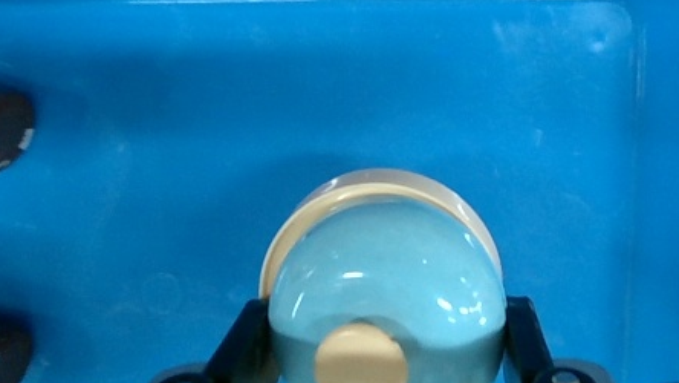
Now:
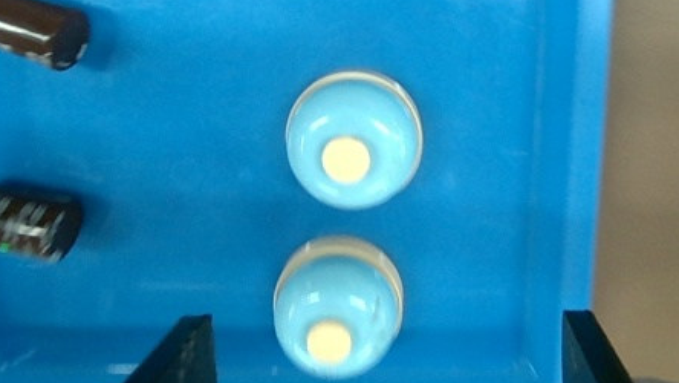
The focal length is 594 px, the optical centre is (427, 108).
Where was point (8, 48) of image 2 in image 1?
out of view
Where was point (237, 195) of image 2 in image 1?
[228, 322]
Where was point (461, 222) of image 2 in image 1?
hidden
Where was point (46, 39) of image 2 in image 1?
out of view
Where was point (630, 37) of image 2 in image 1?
out of view
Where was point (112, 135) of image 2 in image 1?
[68, 243]
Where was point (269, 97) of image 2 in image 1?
[267, 195]
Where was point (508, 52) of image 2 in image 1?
[592, 133]
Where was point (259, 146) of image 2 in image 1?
[254, 259]
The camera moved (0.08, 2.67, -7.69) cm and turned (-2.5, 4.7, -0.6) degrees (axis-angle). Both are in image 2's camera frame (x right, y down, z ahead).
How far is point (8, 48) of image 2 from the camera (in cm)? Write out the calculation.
In image 1: out of view, so can't triangulate
Depth ≈ 24.7 cm
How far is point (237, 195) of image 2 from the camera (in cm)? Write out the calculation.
In image 1: (228, 322)
Lens distortion: small
Corrected for the turn = (228, 322) rotated by (2.5, -4.7, 0.6) degrees = (173, 297)
Parallax in y = 297 - 195 = 102 px
Pixels from centre = 297 - 108 = 189 px
Depth = (focal length · move down - pixels from centre · move ahead) / parallax = (594 · 2.67 - 189 · (-7.69)) / 102 = (1585.98 - (-1453.41)) / 102 = 3039.39 / 102 = 29.8 cm
